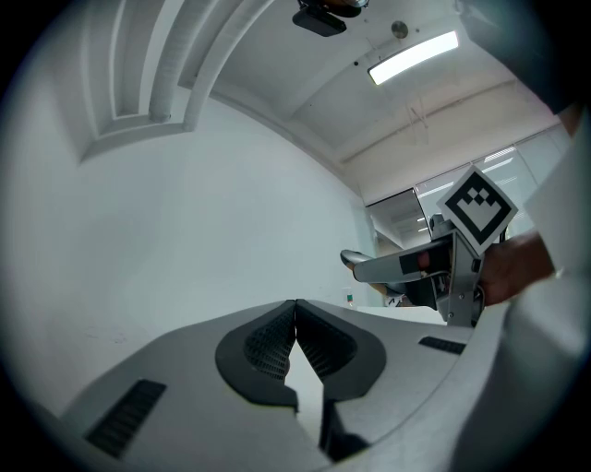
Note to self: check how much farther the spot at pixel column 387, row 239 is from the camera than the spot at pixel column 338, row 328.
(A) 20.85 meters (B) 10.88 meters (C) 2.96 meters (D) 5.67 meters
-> C
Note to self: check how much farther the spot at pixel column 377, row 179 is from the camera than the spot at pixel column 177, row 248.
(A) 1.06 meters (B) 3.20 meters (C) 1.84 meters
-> C
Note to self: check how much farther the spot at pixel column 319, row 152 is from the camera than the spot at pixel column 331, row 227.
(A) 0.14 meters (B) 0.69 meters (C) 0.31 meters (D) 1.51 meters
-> B
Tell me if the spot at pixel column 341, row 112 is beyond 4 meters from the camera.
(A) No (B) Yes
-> A
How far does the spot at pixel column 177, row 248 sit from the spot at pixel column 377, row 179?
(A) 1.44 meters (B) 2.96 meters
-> B
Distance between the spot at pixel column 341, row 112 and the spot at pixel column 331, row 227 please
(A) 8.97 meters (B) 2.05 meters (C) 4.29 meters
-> B
